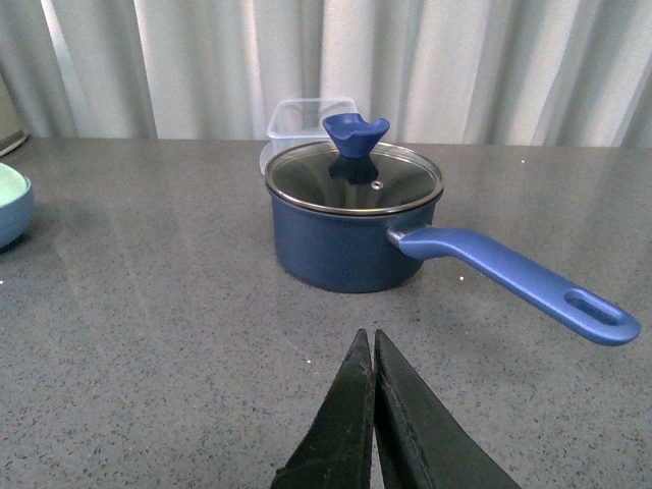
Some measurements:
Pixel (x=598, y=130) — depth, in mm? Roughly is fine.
737
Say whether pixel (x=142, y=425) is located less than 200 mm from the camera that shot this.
no
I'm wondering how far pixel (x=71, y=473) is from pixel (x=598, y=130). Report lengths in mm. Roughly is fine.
891
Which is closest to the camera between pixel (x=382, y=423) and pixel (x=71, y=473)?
pixel (x=382, y=423)
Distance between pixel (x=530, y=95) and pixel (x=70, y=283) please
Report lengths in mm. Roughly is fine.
742
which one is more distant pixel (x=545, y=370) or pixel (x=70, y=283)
pixel (x=70, y=283)
